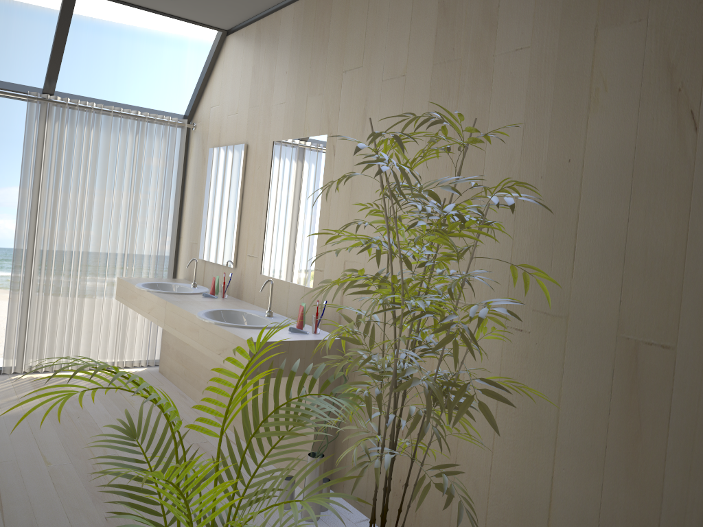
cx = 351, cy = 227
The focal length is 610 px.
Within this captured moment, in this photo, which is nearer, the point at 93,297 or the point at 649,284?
the point at 649,284

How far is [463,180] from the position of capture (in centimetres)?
159

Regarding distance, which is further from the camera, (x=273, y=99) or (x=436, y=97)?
(x=273, y=99)

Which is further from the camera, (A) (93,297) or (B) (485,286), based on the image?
(A) (93,297)

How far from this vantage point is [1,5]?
517 inches

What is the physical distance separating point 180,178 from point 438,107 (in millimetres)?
3023

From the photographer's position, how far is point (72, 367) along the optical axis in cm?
473

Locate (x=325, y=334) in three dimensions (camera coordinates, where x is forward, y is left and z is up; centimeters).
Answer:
(316, 14, -56)

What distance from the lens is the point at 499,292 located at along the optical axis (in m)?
2.30

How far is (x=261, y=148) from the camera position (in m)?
4.05

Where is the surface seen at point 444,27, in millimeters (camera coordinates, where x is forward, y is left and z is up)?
(2664, -408, 877)

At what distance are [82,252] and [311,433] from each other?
370 centimetres

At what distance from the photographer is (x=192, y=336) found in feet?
11.1

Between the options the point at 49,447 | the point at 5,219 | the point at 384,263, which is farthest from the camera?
the point at 5,219

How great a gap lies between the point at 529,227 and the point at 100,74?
13.9 meters

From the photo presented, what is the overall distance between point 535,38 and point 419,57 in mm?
659

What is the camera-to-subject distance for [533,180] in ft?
7.24

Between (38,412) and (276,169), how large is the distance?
2129 mm

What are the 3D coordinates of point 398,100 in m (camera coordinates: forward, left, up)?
(2.89, -0.22, 0.60)

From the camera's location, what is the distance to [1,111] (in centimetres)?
1323

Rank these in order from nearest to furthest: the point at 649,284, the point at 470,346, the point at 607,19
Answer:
the point at 470,346 → the point at 649,284 → the point at 607,19

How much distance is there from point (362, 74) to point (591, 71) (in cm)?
136

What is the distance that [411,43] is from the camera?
9.32ft
